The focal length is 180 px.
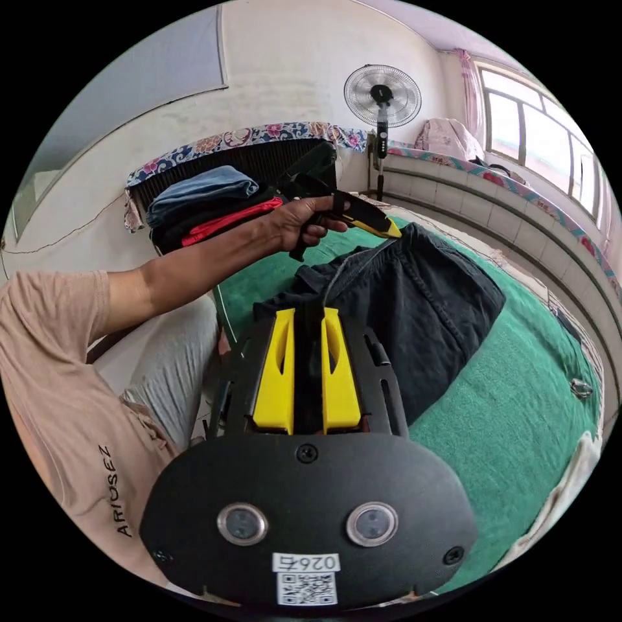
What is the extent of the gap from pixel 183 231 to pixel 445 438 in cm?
84.7

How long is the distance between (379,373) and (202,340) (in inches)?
16.64

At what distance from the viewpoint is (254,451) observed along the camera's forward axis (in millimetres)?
44

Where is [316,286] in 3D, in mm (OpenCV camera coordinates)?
(10, -65, 420)

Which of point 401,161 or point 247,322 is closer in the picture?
point 247,322

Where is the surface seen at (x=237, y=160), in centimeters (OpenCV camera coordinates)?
(-46.4, -95.6, 83.3)

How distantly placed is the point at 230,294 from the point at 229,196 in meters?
0.34

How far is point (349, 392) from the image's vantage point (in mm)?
68

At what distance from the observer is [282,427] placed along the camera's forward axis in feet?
0.19

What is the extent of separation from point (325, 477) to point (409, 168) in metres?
1.93

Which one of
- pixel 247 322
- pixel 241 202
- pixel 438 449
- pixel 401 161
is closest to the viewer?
pixel 438 449

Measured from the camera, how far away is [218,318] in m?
0.43

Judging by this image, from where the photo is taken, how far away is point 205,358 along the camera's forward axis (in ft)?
1.25

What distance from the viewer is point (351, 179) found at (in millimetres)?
1425

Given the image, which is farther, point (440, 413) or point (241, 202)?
point (241, 202)

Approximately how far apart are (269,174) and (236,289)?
1.02m

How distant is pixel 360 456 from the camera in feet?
0.14

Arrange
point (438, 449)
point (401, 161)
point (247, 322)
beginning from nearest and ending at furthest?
point (438, 449) → point (247, 322) → point (401, 161)

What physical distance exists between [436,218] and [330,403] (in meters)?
1.81

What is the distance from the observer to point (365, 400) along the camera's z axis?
0.211ft

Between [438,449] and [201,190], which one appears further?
[201,190]

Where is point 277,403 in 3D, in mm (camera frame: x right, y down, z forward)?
(-13, 34, 65)

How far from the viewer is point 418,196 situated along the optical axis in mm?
1266
